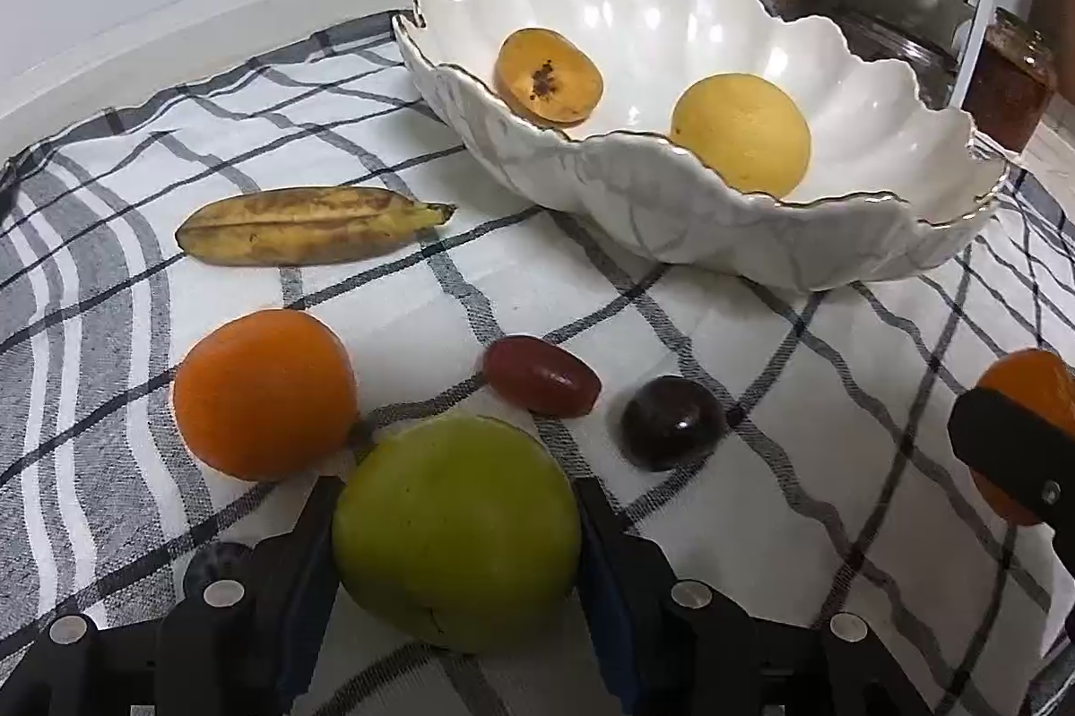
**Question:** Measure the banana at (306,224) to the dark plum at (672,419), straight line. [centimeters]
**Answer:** 13.2 centimeters

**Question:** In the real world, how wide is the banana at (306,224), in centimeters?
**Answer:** 2.8 centimeters

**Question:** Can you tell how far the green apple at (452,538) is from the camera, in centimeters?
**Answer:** 8.8 centimeters

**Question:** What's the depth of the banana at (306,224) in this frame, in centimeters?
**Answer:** 18.0 centimeters

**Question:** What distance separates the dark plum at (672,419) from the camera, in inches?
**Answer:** 5.0 inches

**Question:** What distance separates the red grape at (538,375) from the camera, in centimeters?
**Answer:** 14.6 centimeters

